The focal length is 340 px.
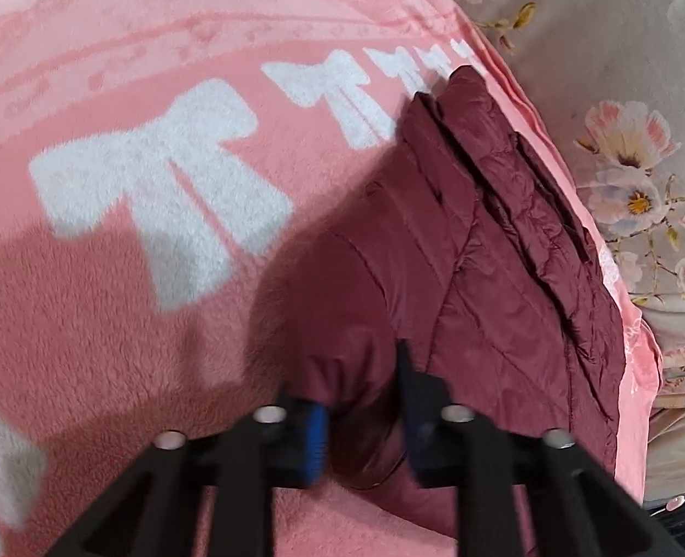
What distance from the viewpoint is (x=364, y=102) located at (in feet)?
0.749

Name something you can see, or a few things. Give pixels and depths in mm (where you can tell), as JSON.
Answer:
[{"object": "pink blanket", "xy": [145, 291], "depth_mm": 100}, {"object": "grey floral sheet", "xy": [664, 72]}, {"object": "maroon jacket", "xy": [473, 247], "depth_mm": 217}]

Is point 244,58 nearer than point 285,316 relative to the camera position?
No

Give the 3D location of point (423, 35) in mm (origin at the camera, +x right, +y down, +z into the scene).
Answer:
(114, -359, 392)

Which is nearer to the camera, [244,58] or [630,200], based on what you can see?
[244,58]

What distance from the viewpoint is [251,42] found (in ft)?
0.579

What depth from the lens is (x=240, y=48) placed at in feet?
0.551

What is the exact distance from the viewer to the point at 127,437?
0.262ft

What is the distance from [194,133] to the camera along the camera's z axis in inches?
5.19

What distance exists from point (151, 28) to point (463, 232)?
241 millimetres

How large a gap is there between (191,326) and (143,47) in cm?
15.2

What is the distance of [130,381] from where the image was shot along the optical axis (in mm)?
87

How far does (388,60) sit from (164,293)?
1.032 feet

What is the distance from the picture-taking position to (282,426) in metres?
0.077

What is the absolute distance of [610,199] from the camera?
551mm

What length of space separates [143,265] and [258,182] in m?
0.065

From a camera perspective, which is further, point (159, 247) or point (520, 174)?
point (520, 174)

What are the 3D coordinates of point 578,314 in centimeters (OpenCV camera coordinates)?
(24.4, 4.1, 28.5)
